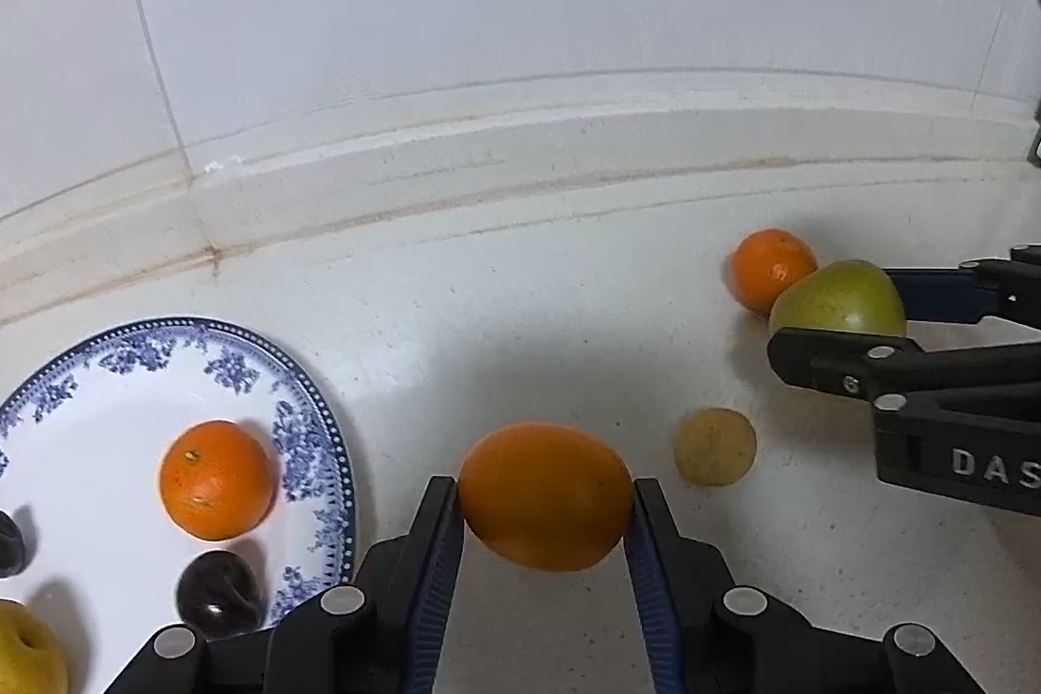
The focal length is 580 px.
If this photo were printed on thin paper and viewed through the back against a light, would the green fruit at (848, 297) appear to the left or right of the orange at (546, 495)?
left

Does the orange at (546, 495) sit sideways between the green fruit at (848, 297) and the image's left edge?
yes

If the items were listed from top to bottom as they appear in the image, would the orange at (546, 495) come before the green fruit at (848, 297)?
no

